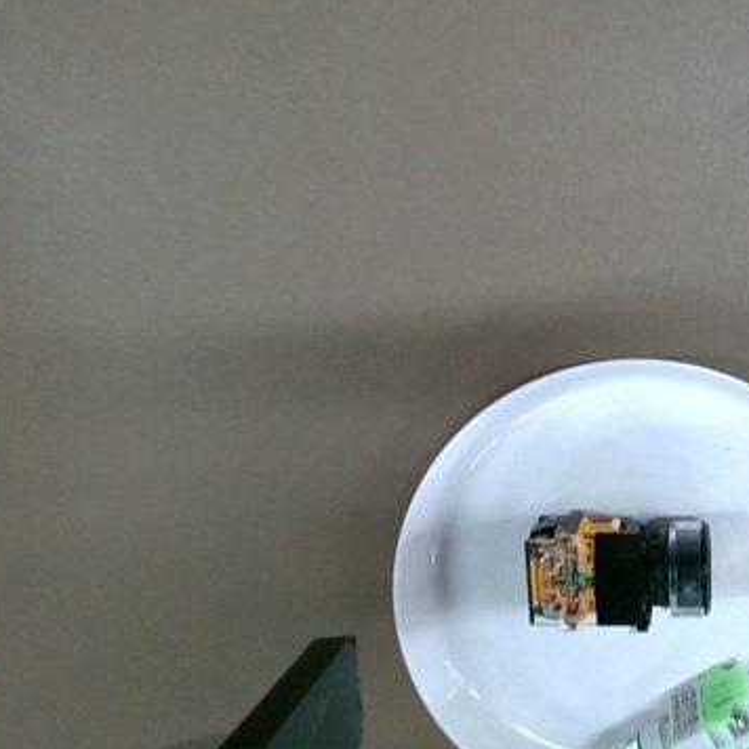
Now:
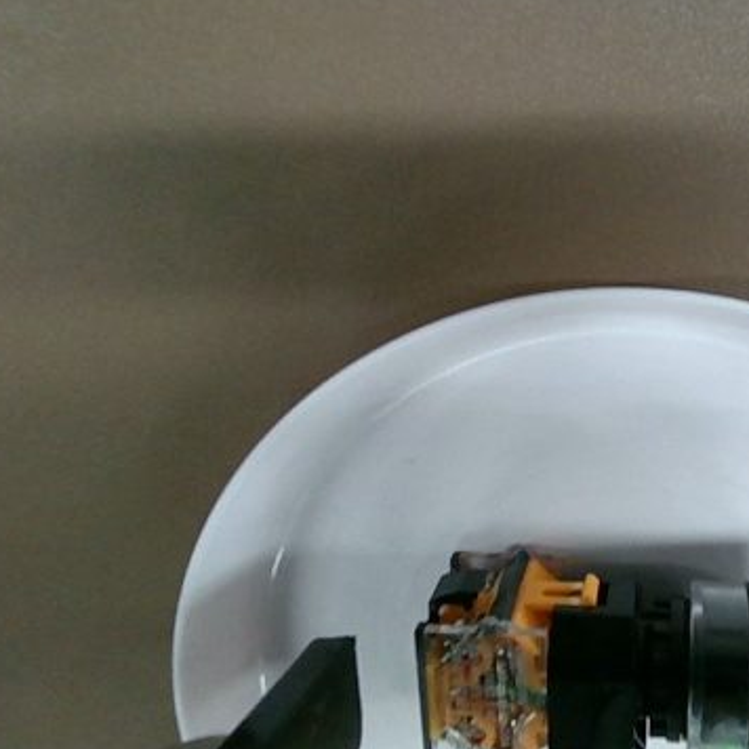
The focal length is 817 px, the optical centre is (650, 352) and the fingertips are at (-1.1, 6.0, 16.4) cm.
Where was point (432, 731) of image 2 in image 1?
[534, 602]
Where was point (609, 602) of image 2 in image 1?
[626, 529]
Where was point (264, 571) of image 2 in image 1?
[437, 530]
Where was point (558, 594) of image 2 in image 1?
[598, 527]
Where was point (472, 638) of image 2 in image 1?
[554, 546]
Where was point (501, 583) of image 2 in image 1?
[568, 525]
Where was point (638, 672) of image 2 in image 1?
[642, 564]
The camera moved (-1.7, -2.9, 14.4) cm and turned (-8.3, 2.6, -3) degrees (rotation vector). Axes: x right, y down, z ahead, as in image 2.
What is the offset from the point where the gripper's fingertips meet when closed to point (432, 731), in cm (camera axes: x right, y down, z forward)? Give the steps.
Match in image 1: (534, 602)
Lens distortion: small
With the camera's turn undone = (534, 602) rotated by (8.3, -2.6, 3) degrees = (491, 472)
Parallax in y = 472 − 731 = -259 px
Pixels from centre = 472 − 352 = 120 px
Depth = (focal length × move down − pixels from centre × move ahead) ÷ parallax = (817 × (-2.9) − 120 × 14.4) ÷ (-259) = (-2369.3 − 1728) ÷ (-259) = -4097.3 ÷ (-259) = 15.8 cm
Right of the camera = (x − centre x) × depth ÷ focal length = (432 − 650) × 15.8 ÷ 817 = -4.2 cm
Down from the camera = (y − centre y) × depth ÷ focal length = (731 − 352) × 15.8 ÷ 817 = 7.3 cm
From the fingertips = (right, down, depth) − fingertips = (-4.2, 7.3, 15.8) − (-1.1, 6.0, 16.4) = (-3.1, 1.3, -0.6) cm
Is that point where the fingertips would close? maybe
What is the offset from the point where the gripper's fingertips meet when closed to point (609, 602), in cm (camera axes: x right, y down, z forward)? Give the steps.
Match in image 1: (626, 529)
Lens distortion: small
With the camera's turn undone = (626, 529) rotated by (8.3, -2.6, 3) degrees = (584, 406)
Parallax in y = 406 − 602 = -196 px
Pixels from centre = 406 − 352 = 54 px
Depth = (focal length × move down − pixels from centre × move ahead) ÷ parallax = (817 × (-2.9) − 54 × 14.4) ÷ (-196) = (-2369.3 − 777.6) ÷ (-196) = -3146.9 ÷ (-196) = 16.1 cm
Right of the camera = (x − centre x) × depth ÷ focal length = (609 − 650) × 16.1 ÷ 817 = -0.8 cm
Down from the camera = (y − centre y) × depth ÷ focal length = (602 − 352) × 16.1 ÷ 817 = 4.9 cm
From the fingertips = (right, down, depth) − fingertips = (-0.8, 4.9, 16.1) − (-1.1, 6.0, 16.4) = (0.3, -1.1, -0.3) cm
Is that point where the fingertips would close? maybe
